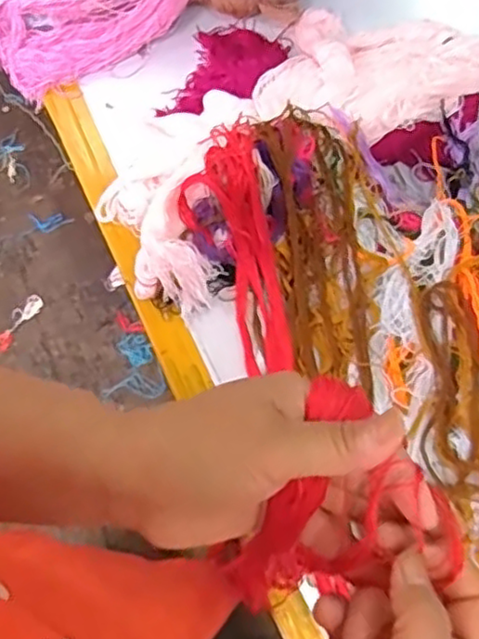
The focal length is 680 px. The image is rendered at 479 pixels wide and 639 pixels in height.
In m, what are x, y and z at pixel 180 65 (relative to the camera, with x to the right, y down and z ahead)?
(-0.073, -0.315, 0.807)

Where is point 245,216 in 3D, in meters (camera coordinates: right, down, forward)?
(0.006, -0.107, 0.685)

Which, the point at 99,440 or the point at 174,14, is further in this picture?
the point at 174,14

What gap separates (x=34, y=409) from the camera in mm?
312

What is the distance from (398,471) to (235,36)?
66.6 cm

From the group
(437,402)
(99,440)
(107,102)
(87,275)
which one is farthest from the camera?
(87,275)

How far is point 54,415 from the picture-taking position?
0.311m

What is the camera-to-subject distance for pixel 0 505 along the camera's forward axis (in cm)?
32.6

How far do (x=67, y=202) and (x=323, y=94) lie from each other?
0.873 meters

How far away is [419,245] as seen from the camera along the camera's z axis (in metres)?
0.680

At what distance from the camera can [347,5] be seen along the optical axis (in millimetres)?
869

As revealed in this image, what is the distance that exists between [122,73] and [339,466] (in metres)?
0.652

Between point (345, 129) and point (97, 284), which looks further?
point (97, 284)

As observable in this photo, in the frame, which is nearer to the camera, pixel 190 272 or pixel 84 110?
pixel 190 272

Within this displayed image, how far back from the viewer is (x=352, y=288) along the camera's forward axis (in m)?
0.682

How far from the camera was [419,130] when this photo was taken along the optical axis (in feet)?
2.432

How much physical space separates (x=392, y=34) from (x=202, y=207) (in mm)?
354

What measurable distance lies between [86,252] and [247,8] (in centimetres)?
75.4

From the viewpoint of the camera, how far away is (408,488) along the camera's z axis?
31.2cm

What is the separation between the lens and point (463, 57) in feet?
2.472

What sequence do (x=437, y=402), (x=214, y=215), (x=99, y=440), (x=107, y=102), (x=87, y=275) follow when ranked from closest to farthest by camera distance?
(x=99, y=440), (x=437, y=402), (x=214, y=215), (x=107, y=102), (x=87, y=275)

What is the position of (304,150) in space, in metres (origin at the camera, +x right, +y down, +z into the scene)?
(0.066, -0.173, 0.673)

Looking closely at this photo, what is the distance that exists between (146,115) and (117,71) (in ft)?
0.275
